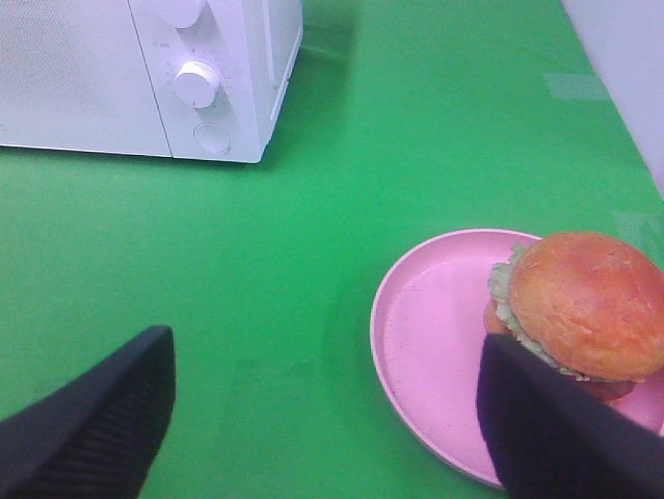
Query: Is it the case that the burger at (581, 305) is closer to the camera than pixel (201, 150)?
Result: Yes.
